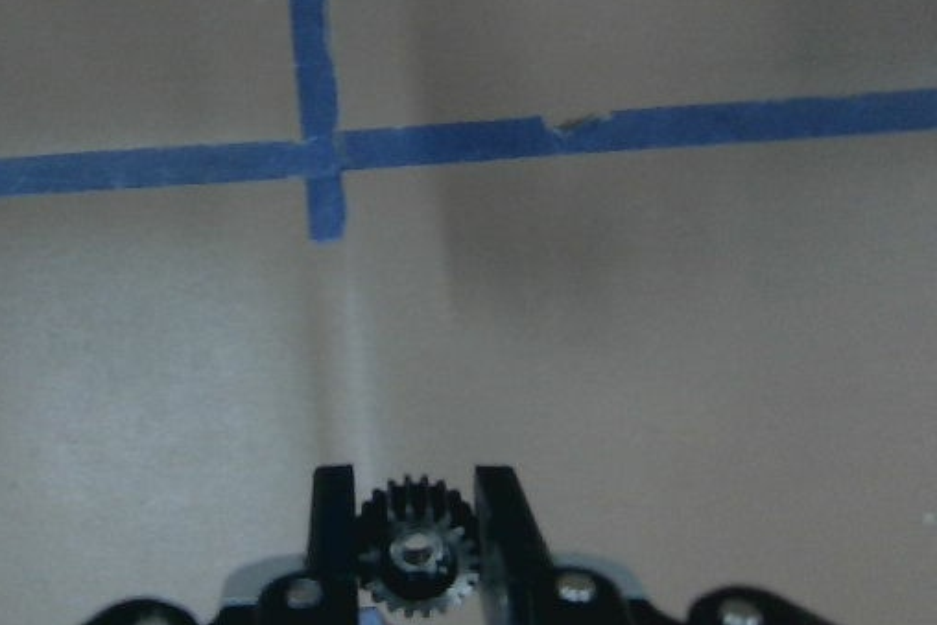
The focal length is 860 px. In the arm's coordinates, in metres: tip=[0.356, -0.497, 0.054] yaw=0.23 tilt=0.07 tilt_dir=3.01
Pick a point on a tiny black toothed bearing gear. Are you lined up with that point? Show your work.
Tiny black toothed bearing gear: pixel (417, 530)
Where the gripper would land: (413, 413)
Gap right in the picture ~ 0.001 m
Gap up in the picture ~ 0.008 m (measured parallel to the ground, though from here the point appears below the landing spot)
Picture right, in the arm's axes = (cos(yaw), sin(yaw)) = (cos(0.23), sin(0.23)) = (0.974, 0.228)
Picture up, in the arm's axes = (-sin(yaw), cos(yaw)) = (-0.228, 0.974)
Move = gap right * picture right + gap up * picture up = 0.001 * (0.974, 0.228) + 0.008 * (-0.228, 0.974) = (-0.001, 0.008) m
New position = tip + move = (0.356, -0.497) + (-0.001, 0.008) = (0.355, -0.489) m
Distance to move = sqrt((-0.001)**2 + 0.008**2) = 0.008 m
Lined up (within 0.02 m)? 0.008 < 0.02, so yes
